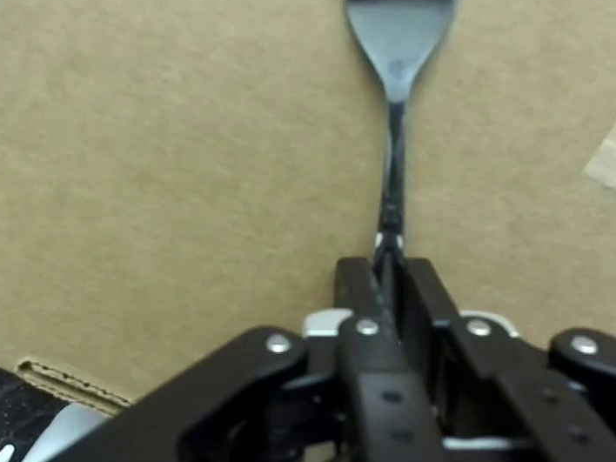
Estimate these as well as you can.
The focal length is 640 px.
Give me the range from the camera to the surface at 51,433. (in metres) Roughly 0.270 m
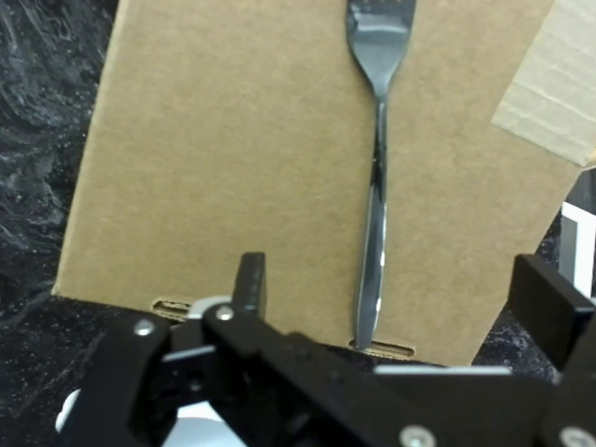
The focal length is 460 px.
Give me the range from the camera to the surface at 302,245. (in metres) Roughly 0.199 m
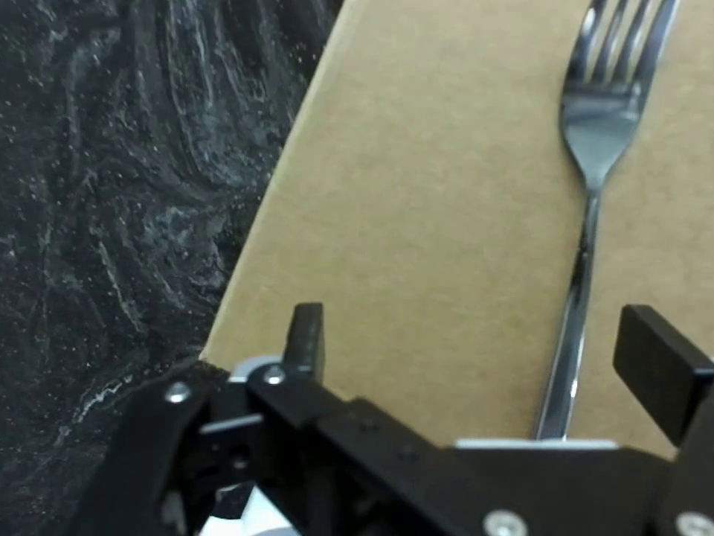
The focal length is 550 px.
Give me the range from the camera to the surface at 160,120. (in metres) Roughly 0.262 m
